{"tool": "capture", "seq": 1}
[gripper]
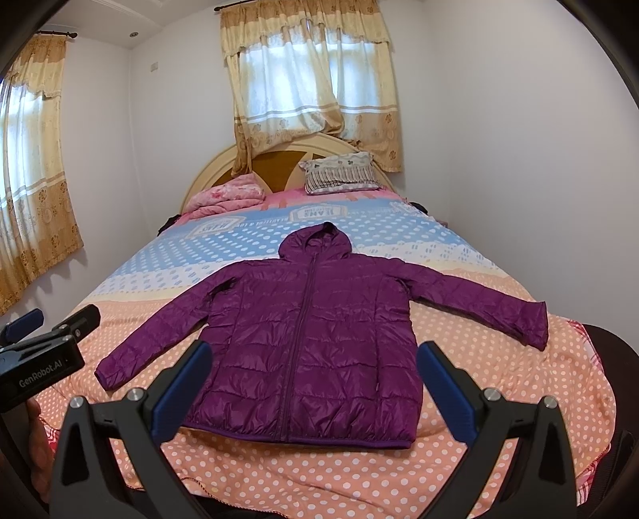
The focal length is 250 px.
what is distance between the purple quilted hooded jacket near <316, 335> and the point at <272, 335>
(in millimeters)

Somewhere around 86 mm.

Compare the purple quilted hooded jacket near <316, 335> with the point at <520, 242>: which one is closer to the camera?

It's the purple quilted hooded jacket near <316, 335>.

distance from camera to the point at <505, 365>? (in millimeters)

298 mm, roughly.

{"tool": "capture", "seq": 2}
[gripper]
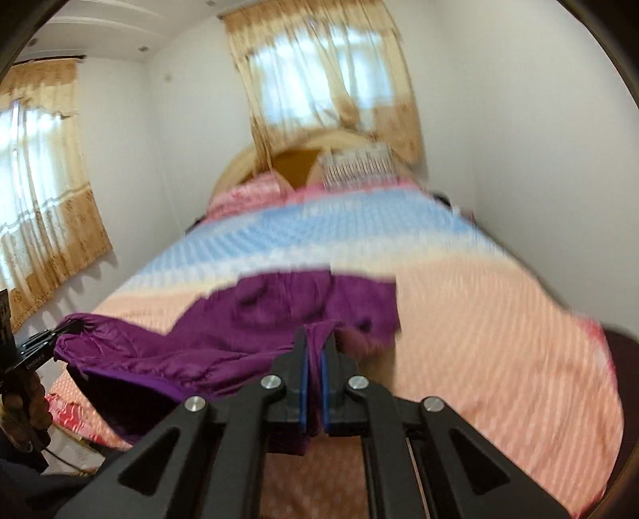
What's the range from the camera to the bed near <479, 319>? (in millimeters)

Roughly 362 mm from the viewpoint.

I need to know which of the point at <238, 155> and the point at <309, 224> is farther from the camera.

The point at <238, 155> is further away.

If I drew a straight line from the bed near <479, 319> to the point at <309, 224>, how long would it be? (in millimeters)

Straight line: 846 mm.

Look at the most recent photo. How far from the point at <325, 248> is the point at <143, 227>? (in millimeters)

It comes to 2031 mm.

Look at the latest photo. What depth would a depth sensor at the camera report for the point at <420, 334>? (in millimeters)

Roughly 381 mm.

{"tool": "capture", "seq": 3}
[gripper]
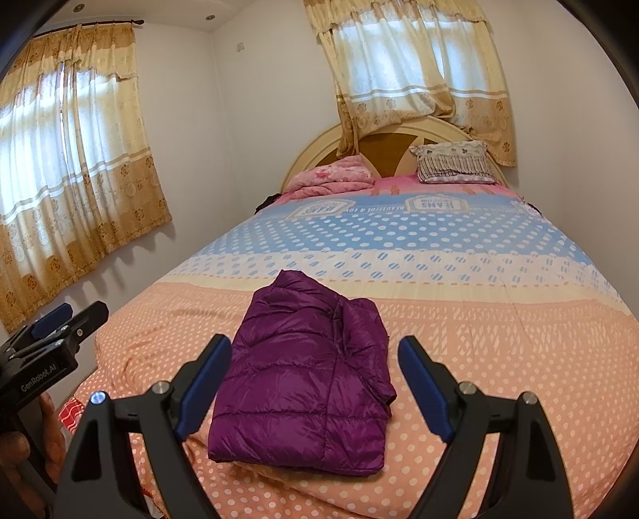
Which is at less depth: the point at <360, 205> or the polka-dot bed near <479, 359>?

The closer one is the polka-dot bed near <479, 359>.

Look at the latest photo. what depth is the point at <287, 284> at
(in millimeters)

395 mm.

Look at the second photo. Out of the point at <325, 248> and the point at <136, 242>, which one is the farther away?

The point at <136, 242>.

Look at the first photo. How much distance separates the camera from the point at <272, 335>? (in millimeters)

About 447 mm from the camera.

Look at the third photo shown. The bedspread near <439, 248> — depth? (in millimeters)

623 mm.

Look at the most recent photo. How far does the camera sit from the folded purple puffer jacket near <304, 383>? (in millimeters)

It's about 248 mm away.

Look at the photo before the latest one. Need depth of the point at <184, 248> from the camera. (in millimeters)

I'd estimate 1212 mm.

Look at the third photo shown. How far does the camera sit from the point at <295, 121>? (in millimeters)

The point at <295, 121> sits about 1816 mm away.

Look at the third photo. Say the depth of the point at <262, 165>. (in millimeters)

Estimated at 2156 mm.

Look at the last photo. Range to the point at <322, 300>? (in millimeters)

I'd estimate 369 mm.

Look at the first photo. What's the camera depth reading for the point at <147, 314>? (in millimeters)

About 577 mm.

